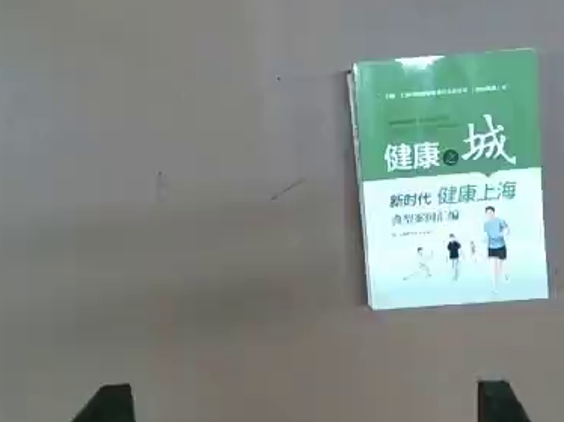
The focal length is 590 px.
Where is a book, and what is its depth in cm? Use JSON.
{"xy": [447, 125], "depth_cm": 55.4}
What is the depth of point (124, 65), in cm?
59.0
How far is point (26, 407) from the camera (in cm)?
62.1
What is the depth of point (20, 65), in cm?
59.0
